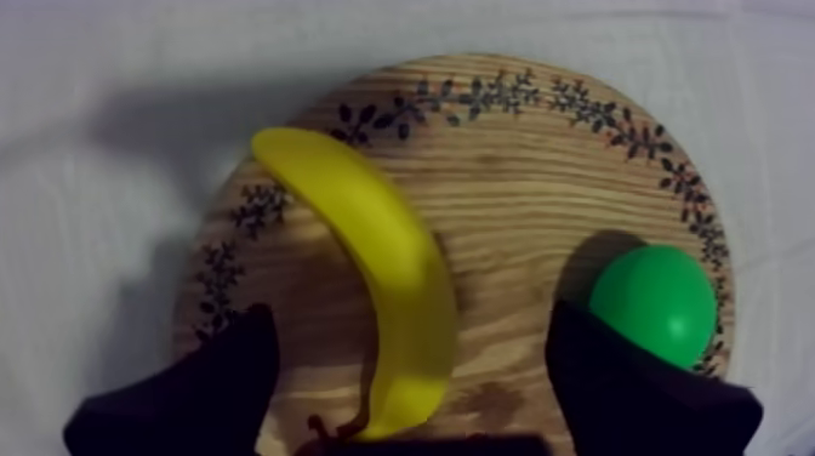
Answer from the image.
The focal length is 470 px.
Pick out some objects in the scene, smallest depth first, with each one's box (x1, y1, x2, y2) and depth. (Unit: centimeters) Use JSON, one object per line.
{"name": "yellow banana", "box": [252, 129, 457, 440], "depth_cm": 18.2}
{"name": "green ball", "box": [589, 245, 717, 369], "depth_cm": 18.6}
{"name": "round wooden board", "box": [175, 55, 734, 455], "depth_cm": 22.8}

